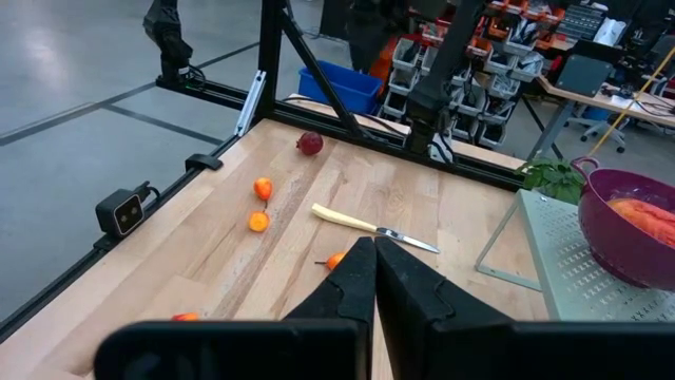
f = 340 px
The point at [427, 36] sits 7 ft from the camera.
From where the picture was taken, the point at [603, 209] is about 1 ft away.
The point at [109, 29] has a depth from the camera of 11 ft.
